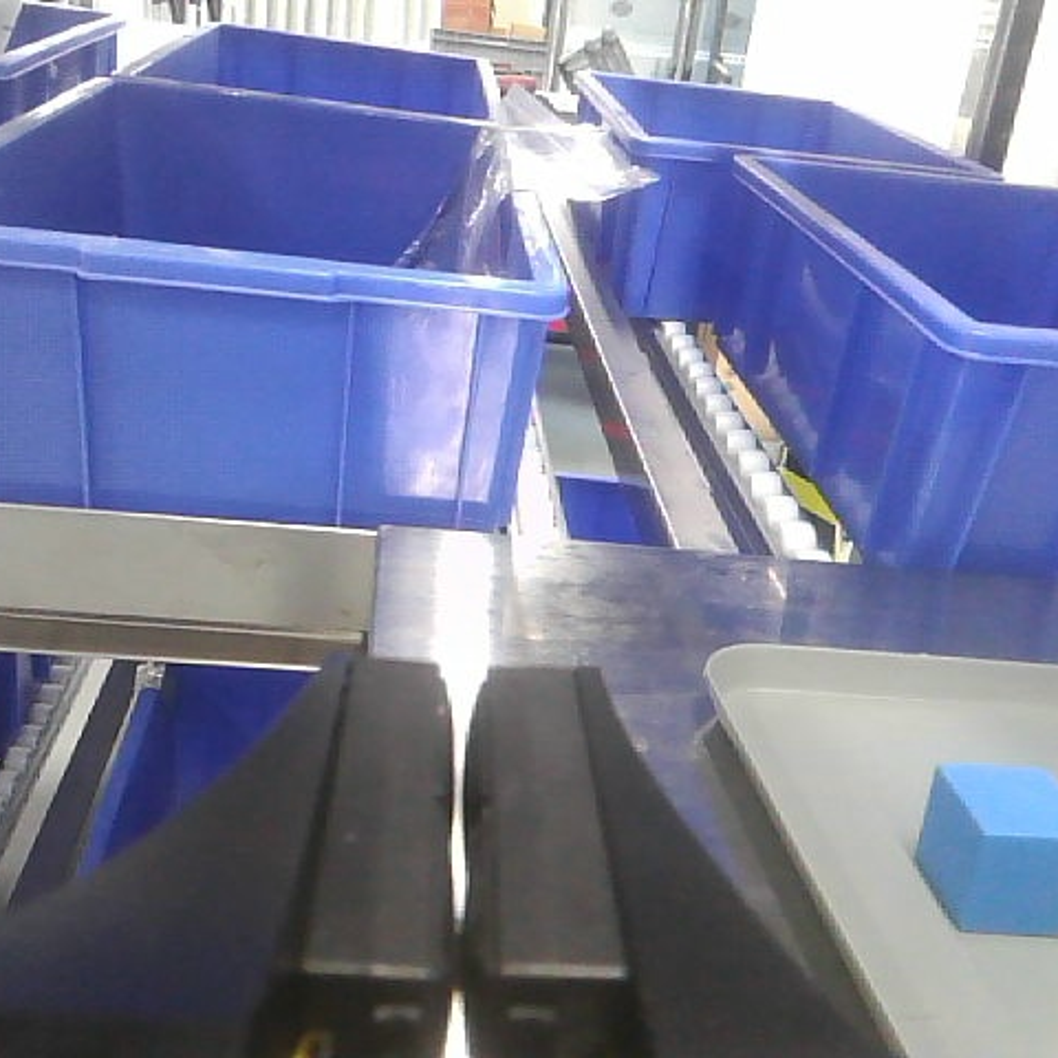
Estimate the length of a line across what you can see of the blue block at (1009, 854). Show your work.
Real size ≈ 4.8 cm
Edge pixels: (1002, 933), (1017, 767)
Size in pixels = √((1017 - 1002)² + (933 - 767)²) = 167 px
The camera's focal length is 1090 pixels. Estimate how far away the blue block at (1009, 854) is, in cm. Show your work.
Depth = focal length · real size / size in pixels = 1090 · 4.8 / 167 = 31.3 cm
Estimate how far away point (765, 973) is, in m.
0.07
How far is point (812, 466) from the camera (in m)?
0.74
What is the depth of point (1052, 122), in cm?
130.9
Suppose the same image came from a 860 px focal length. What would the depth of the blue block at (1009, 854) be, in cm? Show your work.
Depth = focal length · real size / size in pixels = 860 · 4.8 / 167 = 24.7 cm
